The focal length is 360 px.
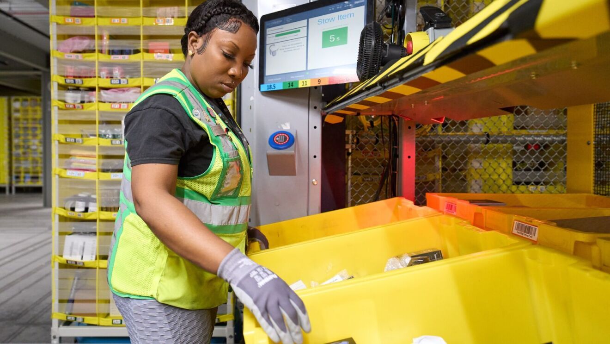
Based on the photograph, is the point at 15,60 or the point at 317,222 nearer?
the point at 317,222

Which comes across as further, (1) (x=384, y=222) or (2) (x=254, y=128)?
(2) (x=254, y=128)

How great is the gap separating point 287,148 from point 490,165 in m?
2.46

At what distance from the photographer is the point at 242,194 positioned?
118 cm

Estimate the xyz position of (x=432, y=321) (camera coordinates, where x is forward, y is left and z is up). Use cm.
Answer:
(92, -33, -38)

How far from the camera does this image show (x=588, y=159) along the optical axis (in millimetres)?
1789

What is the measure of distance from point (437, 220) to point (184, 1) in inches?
89.6

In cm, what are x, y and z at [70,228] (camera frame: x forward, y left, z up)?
(263, 174, -42)

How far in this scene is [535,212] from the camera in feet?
4.29

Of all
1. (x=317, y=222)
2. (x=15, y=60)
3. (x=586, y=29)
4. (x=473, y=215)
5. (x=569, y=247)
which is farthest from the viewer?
(x=15, y=60)

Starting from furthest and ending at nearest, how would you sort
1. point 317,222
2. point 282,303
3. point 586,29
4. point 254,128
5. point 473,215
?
point 254,128 > point 317,222 > point 473,215 > point 282,303 > point 586,29

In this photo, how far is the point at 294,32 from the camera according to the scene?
6.83 ft

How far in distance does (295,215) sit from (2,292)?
3331 mm

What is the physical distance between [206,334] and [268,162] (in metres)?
1.16

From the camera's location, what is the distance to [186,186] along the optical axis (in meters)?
1.03

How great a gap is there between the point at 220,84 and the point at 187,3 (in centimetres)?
168

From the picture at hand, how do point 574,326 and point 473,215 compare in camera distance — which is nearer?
point 574,326

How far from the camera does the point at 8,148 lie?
36.4 feet

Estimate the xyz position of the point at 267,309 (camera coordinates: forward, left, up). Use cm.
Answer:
(72, 8, -28)

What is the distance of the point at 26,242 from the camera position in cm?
543

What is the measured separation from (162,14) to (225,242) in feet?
7.50

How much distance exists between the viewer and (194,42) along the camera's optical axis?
44.2 inches

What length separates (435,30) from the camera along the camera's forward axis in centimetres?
118
